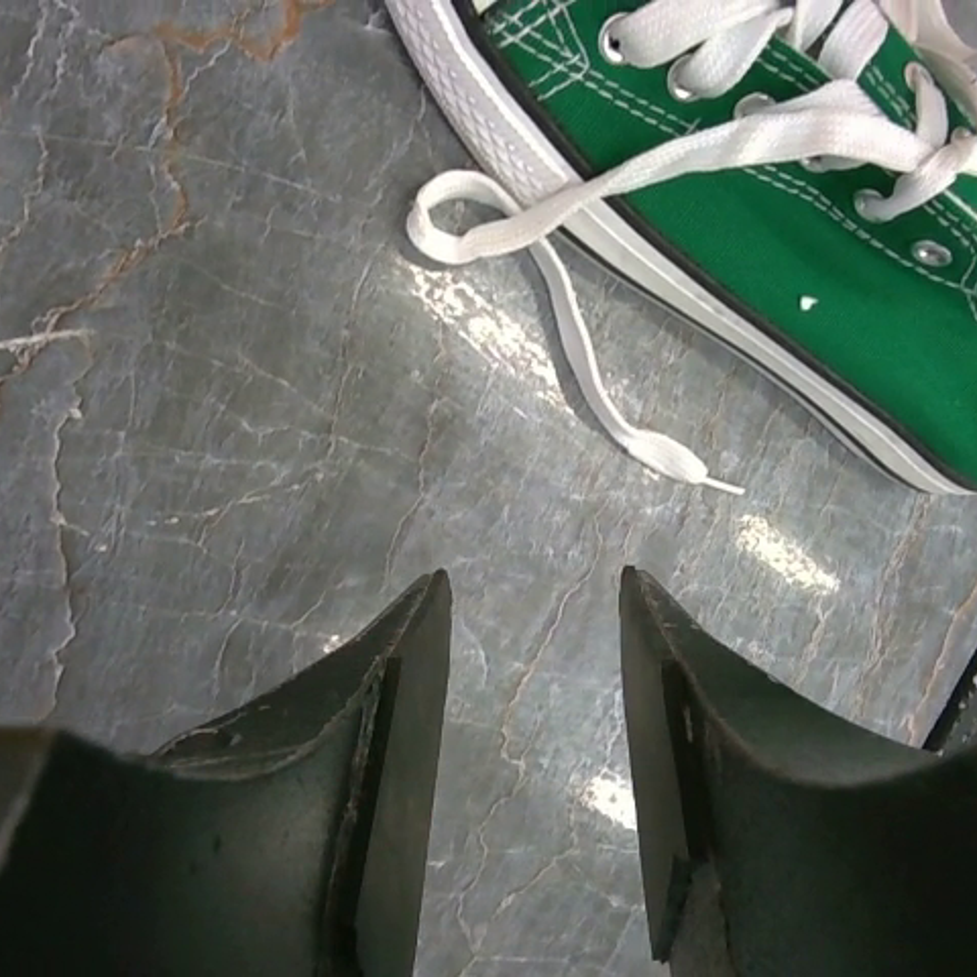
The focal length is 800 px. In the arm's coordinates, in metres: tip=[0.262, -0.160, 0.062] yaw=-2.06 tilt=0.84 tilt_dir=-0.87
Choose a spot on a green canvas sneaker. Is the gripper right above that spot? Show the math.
Green canvas sneaker: pixel (646, 127)
Where the gripper would land: (451, 541)
Offset right in the picture ≈ 0.036 m
Offset up in the picture ≈ 0.095 m
Picture right, in the arm's axes = (cos(yaw), sin(yaw)) = (cos(-2.06), sin(-2.06)) = (-0.470, -0.883)
Picture up, in the arm's axes = (-sin(yaw), cos(yaw)) = (0.883, -0.470)
Move = offset right · picture right + offset up · picture up = 0.036 · (-0.470, -0.883) + 0.095 · (0.883, -0.470) = (0.067, -0.076) m
Goal = tip + move = (0.262, -0.160) + (0.067, -0.076) = (0.329, -0.236) m
Distance to move = √(0.067² + (-0.076)²) = 0.101 m
Lined up (within 0.02 m)? 0.101 ≥ 0.02, so no
